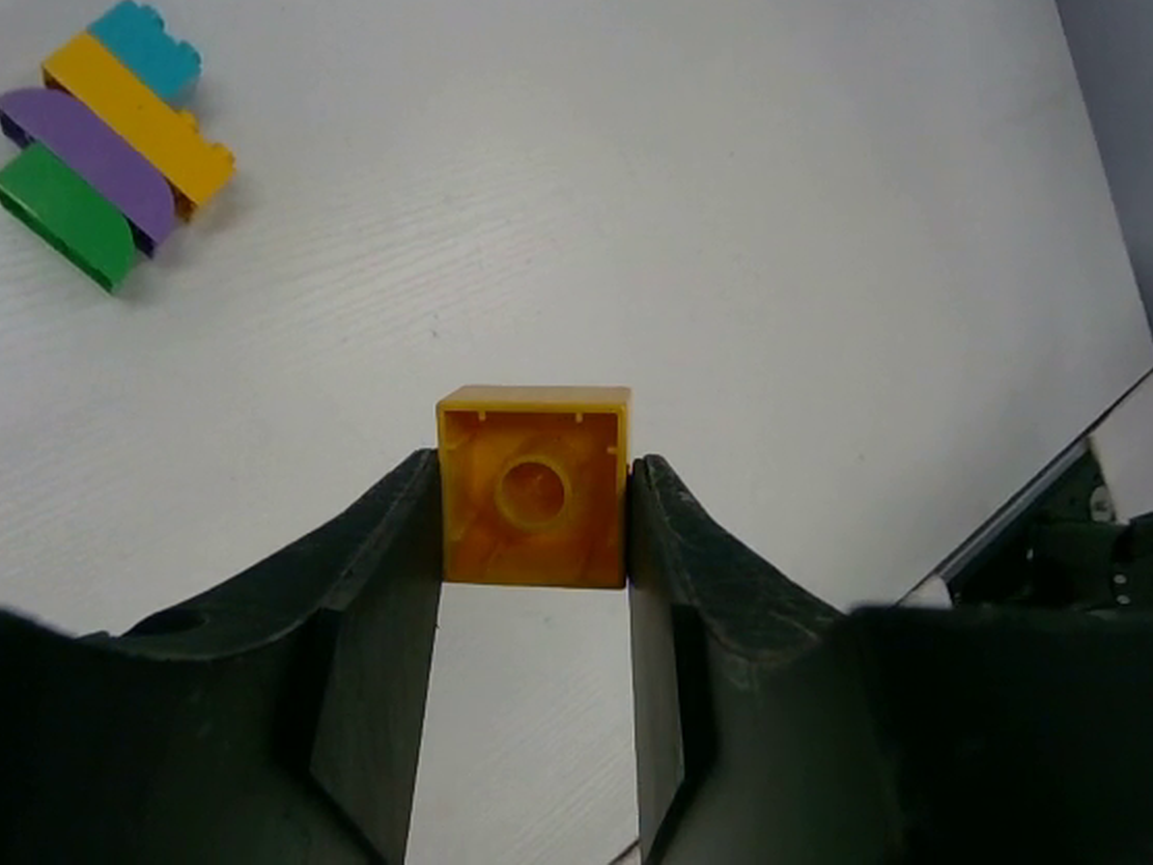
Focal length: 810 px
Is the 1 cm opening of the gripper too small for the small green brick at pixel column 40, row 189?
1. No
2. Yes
2. Yes
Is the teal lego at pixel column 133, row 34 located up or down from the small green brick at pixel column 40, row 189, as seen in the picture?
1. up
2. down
1. up
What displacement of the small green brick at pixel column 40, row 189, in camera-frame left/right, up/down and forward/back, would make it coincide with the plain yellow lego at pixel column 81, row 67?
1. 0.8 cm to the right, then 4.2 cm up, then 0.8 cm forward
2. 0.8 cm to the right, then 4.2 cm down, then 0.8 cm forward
1. 0.8 cm to the right, then 4.2 cm up, then 0.8 cm forward
